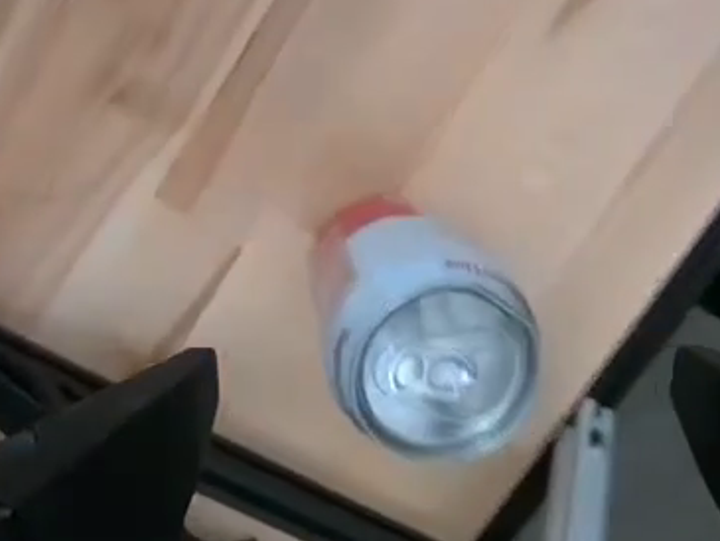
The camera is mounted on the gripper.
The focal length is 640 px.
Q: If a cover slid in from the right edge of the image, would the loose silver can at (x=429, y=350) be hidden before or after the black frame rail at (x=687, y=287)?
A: after
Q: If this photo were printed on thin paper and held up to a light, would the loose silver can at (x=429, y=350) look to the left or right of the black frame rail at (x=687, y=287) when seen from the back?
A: right
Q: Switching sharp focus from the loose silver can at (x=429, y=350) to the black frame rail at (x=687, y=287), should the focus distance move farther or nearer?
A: farther
